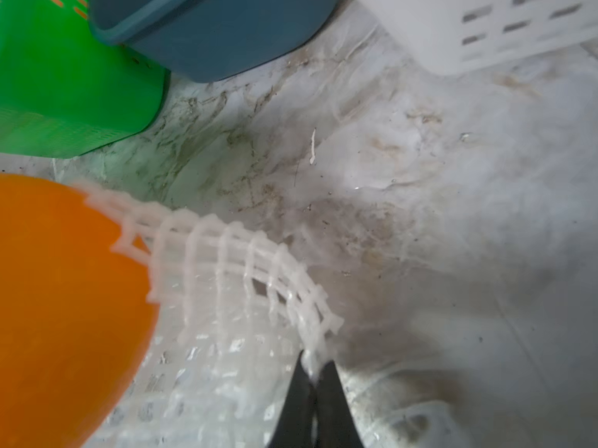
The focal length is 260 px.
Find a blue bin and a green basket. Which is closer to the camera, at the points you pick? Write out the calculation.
Blue bin: pixel (211, 30), depth ≈ 13.9 cm
Green basket: pixel (51, 95), depth ≈ 16.4 cm
Depths: 13.9 < 16.4
Closer: blue bin
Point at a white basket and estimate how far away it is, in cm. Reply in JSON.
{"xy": [463, 27], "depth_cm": 8.1}
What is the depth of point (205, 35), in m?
0.142
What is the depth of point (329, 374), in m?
0.079
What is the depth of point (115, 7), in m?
0.165
